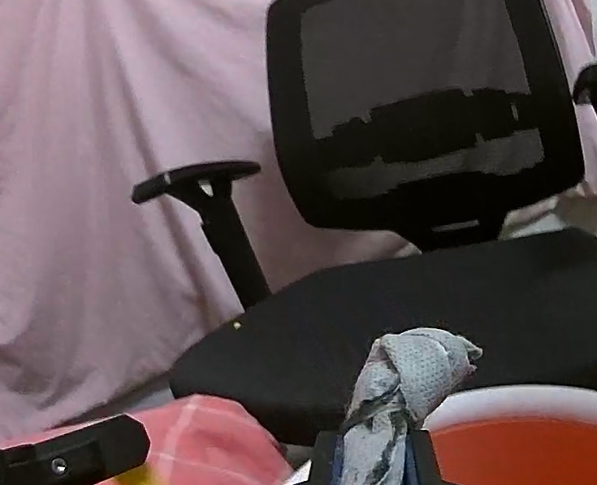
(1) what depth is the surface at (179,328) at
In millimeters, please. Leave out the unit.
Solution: 1093
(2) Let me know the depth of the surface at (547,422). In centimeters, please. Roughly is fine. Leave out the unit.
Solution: 29
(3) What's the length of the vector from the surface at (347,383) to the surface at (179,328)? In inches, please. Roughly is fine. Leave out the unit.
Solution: 29
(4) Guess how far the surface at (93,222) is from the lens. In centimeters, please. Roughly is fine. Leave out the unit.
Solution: 106
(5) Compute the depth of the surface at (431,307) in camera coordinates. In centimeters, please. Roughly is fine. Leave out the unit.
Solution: 50
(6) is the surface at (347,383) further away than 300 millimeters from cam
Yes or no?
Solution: Yes.
